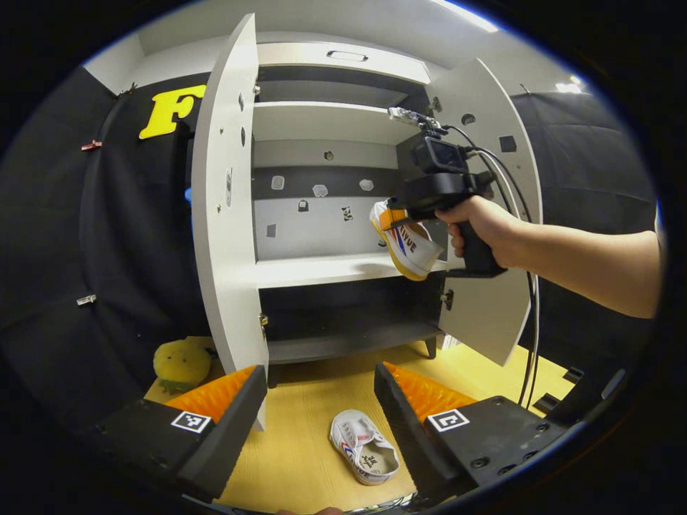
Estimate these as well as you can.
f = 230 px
Which is at less depth: the point at [172, 236] or the point at [314, 115]?
=> The point at [314, 115]
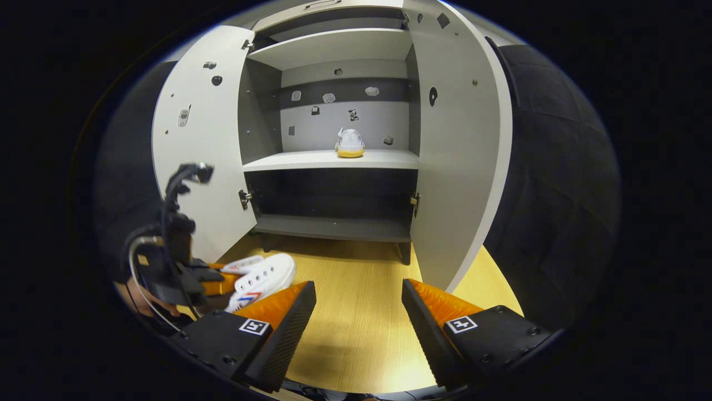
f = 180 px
Which is at less depth: the point at [241, 97] or the point at [357, 87]?
=> The point at [241, 97]
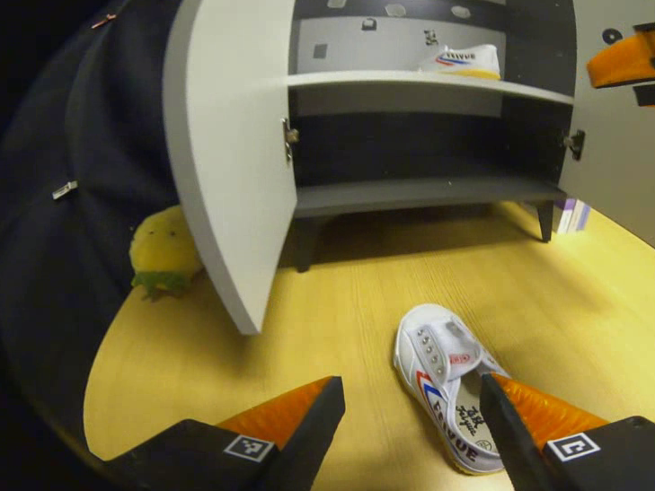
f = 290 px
Which is at less depth: the point at [214, 293] or the point at [515, 205]?
=> The point at [214, 293]
